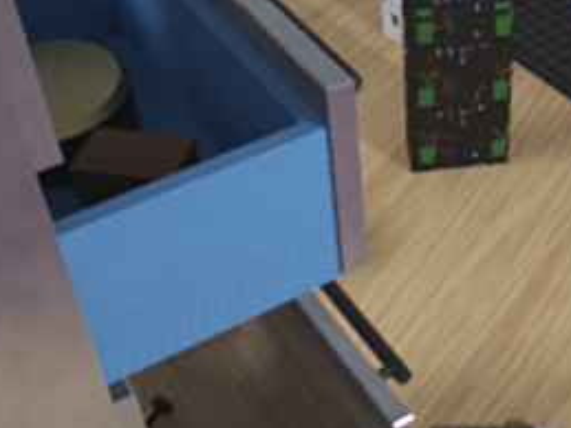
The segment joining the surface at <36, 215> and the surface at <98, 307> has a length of 68 mm.
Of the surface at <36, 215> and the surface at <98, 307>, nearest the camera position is the surface at <36, 215>.
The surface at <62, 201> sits 530 mm from the camera.
